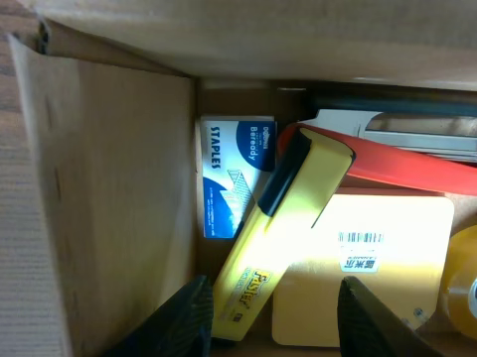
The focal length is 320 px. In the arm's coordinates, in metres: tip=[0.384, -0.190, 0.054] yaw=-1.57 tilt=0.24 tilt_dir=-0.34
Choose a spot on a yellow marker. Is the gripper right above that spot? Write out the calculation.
Yellow marker: at (304, 181)
Where the gripper would land: (264, 249)
Error right in the picture: about 0.013 m
Error up in the picture: about 0.028 m
Picture right, in the arm's axes = (cos(yaw), sin(yaw)) = (cos(-1.57), sin(-1.57)) = (0.001, -1.000)
Picture up, in the arm's axes = (-sin(yaw), cos(yaw)) = (1.000, 0.001)
Move = error right * picture right + error up * picture up = 0.013 * (0.001, -1.000) + 0.028 * (1.000, 0.001) = (0.028, -0.013) m
Target = tip + move = (0.384, -0.190) + (0.028, -0.013) = (0.412, -0.203) m
Length of the move = sqrt(0.028^2 + (-0.013)^2) = 0.031 m
Lined up (within 0.02 m)? 0.031 >= 0.02, so no
